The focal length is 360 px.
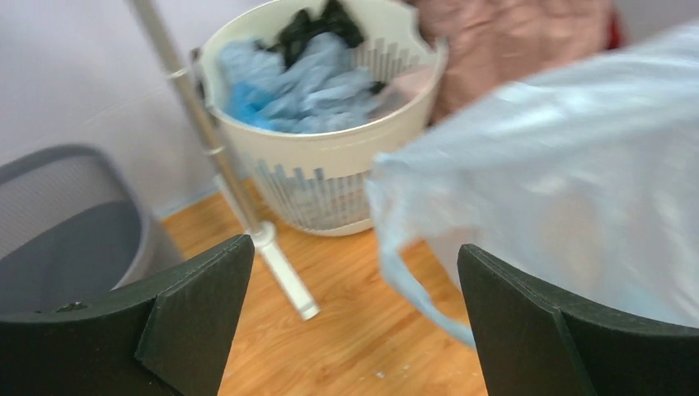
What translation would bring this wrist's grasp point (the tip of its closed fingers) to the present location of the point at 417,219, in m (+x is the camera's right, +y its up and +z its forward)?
(0.046, 0.005, 0.112)

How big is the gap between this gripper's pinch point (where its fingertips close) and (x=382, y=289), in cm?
48.4

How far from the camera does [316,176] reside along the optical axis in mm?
472

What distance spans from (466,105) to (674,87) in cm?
43.8

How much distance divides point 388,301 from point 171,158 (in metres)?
0.475

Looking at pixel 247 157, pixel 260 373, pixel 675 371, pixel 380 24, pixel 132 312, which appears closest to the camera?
pixel 675 371

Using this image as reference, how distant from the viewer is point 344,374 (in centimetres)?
53.5

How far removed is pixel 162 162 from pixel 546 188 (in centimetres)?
64.8

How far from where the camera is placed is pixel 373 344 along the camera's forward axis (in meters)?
0.559

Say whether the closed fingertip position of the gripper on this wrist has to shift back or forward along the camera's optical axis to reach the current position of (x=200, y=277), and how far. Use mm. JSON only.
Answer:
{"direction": "back", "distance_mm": 50}

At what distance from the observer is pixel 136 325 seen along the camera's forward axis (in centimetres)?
7.2

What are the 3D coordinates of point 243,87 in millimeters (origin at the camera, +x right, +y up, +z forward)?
(-151, 154, 476)

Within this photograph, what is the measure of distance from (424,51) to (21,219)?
23.51 inches

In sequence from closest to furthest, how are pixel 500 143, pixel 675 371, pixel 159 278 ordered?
pixel 675 371
pixel 159 278
pixel 500 143

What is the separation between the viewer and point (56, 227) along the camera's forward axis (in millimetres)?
463

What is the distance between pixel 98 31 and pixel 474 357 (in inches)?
27.92

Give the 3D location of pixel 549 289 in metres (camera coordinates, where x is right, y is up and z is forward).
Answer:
(0.051, -0.023, 0.093)

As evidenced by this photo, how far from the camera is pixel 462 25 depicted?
52.3 centimetres

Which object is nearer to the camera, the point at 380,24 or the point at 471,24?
the point at 471,24

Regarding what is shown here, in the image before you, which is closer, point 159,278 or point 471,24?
point 159,278

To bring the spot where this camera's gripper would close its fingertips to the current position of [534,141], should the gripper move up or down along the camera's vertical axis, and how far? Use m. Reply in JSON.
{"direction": "up", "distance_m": 0.055}

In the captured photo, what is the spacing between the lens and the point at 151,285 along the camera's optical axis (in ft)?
0.296

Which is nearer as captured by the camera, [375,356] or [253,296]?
[375,356]

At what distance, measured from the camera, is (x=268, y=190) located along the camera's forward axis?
55.2cm

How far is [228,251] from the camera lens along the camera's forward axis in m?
0.122

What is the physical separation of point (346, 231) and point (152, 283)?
538 mm

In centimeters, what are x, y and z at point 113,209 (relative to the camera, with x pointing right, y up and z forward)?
(-33.5, -1.0, 48.6)
